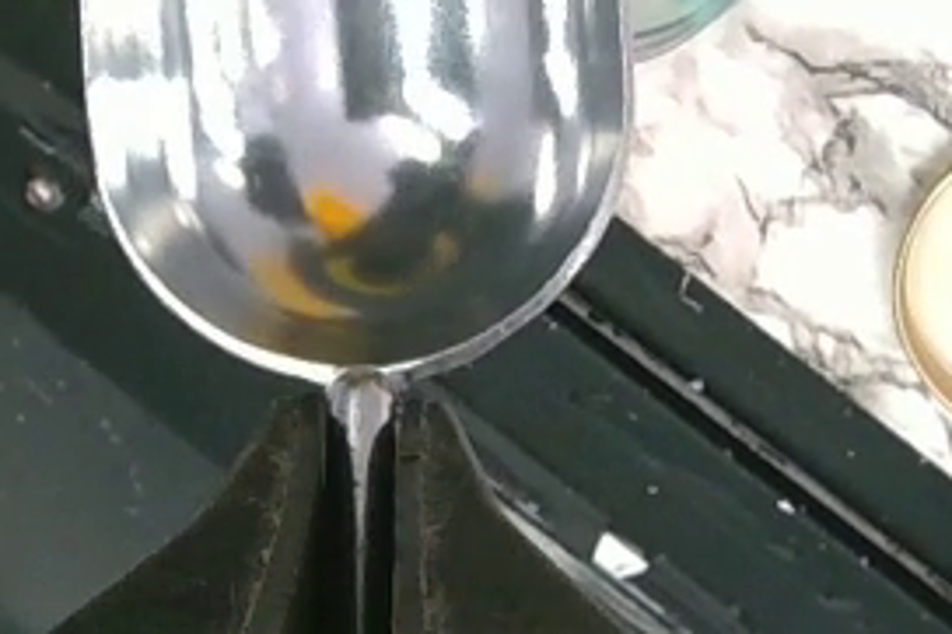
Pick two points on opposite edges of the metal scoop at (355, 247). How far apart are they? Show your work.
Actual size ~ 4.7 cm
Edge pixels: (136, 260), (600, 233)
Apparent size = sqrt((600 - 136)**2 + (260 - 233)**2) = 465 px
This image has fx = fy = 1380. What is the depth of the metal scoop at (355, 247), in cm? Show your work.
Depth = focal length * actual size / apparent size = 1380 * 4.7 / 465 = 13.9 cm
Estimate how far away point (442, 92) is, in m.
0.145
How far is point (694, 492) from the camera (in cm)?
38.9
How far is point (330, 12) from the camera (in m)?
0.146
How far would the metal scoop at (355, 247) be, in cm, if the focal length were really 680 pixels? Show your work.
Depth = focal length * actual size / apparent size = 680 * 4.7 / 465 = 6.9 cm
